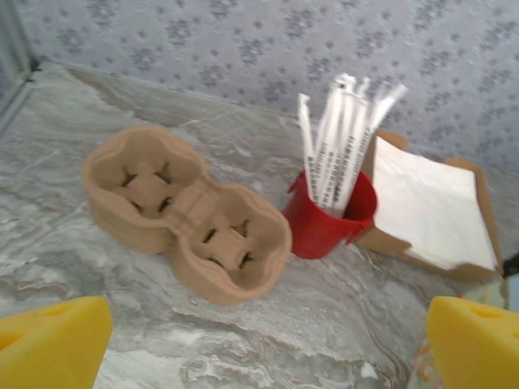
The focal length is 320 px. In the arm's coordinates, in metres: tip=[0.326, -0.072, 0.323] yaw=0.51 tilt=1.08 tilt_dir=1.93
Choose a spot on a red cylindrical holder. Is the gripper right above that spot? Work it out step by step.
Red cylindrical holder: at (318, 231)
Where the gripper would land: (193, 388)
Error right in the image ≈ 0.125 m
Error up in the image ≈ 0.164 m
Image right, in the arm's axes = (cos(yaw), sin(yaw)) = (cos(0.51), sin(0.51)) = (0.873, 0.488)
Image up, in the arm's axes = (-sin(yaw), cos(yaw)) = (-0.488, 0.873)
Move = error right * image right + error up * image up = 0.125 * (0.873, 0.488) + 0.164 * (-0.488, 0.873) = (0.029, 0.204) m
Goal = tip + move = (0.326, -0.072) + (0.029, 0.204) = (0.355, 0.132) m
Length of the move = sqrt(0.029^2 + 0.204^2) = 0.206 m
Lined up (within 0.02 m)? 0.206 >= 0.02, so no
